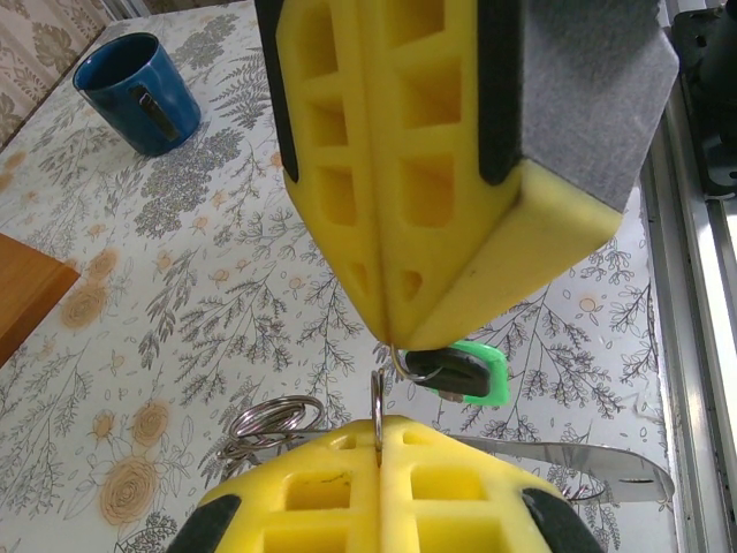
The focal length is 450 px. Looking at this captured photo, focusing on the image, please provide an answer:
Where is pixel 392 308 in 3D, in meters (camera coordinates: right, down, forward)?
(0.003, 0.005, 0.074)

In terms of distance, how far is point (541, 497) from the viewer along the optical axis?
6.1 cm

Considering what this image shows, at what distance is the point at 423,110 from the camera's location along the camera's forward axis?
6.2cm

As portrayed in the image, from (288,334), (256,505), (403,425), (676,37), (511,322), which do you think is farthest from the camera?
(676,37)

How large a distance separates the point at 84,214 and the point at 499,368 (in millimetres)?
486

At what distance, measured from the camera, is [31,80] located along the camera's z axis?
23.72 inches

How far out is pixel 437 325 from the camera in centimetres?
7.2

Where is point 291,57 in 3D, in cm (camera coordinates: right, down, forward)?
(-1.4, -3.7, 7.5)

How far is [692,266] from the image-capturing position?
0.904 ft

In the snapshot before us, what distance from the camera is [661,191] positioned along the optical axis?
30.9 centimetres

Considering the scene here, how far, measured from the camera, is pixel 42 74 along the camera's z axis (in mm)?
615

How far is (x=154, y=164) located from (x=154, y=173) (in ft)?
0.05

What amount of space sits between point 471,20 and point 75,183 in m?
0.55

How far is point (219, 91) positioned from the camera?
51.0cm

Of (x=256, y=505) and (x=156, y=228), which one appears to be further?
(x=156, y=228)

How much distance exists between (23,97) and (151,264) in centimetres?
41.4

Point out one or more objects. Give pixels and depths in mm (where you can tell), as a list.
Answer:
- blue mug (136, 92): 402 mm
- green-headed key (466, 371): 83 mm
- thin grey keyring (377, 398)
